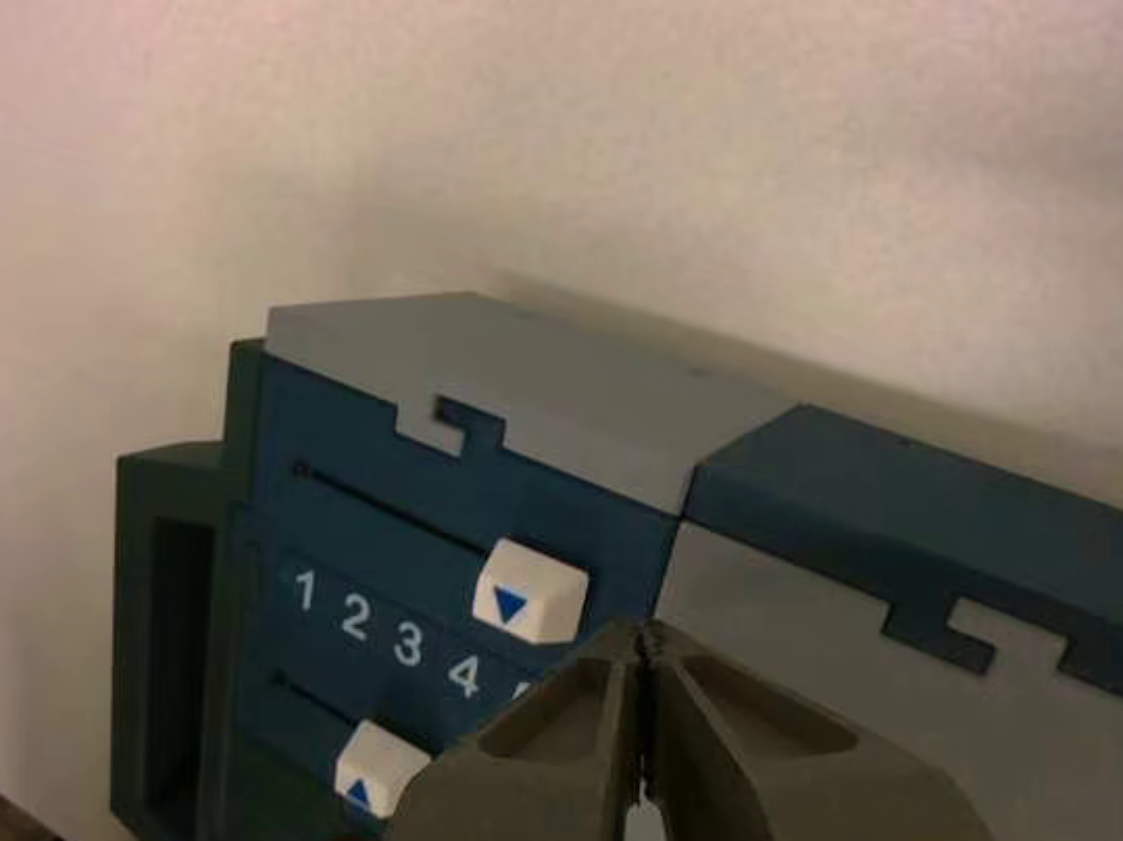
**Question:** The knob less wide than 2 inches?
**Answer:** Yes

**Question:** Estimate how far from the lens the knob is. [inches] A rough figure will do. Tell me briefly.
**Answer:** Approximately 6 inches.

